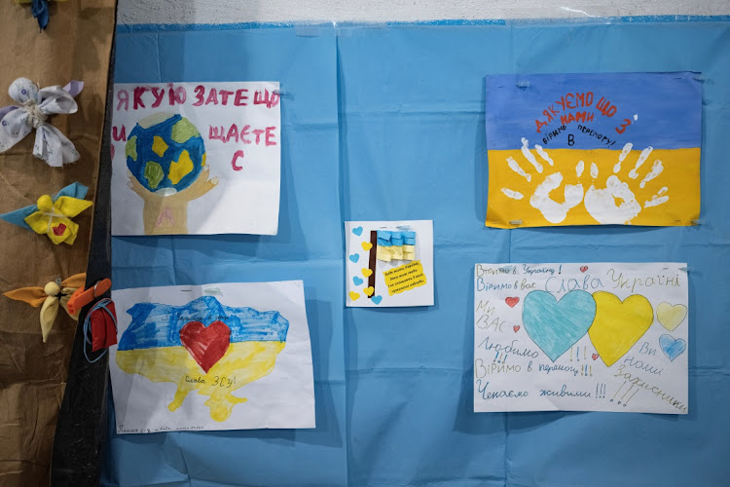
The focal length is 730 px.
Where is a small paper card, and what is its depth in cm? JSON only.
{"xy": [389, 263], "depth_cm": 102.2}
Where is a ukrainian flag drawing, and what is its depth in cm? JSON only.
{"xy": [593, 150], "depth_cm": 100.7}
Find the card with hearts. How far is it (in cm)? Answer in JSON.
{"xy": [581, 338], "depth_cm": 102.7}
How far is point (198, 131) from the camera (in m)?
1.006
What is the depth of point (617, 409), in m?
1.030
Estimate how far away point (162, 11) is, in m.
1.014
